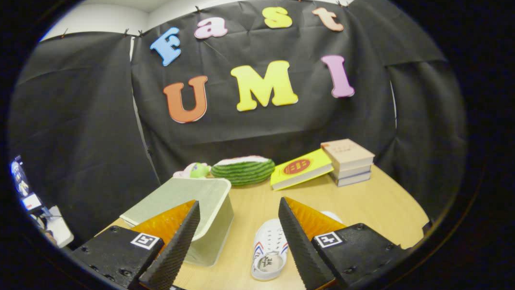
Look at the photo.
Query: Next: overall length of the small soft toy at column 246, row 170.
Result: 291 mm
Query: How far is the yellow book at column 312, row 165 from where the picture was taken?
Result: 597 mm
